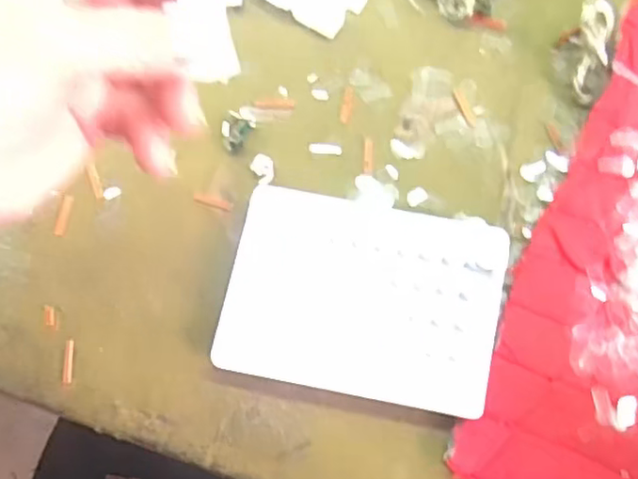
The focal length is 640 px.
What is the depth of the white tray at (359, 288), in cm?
32.1
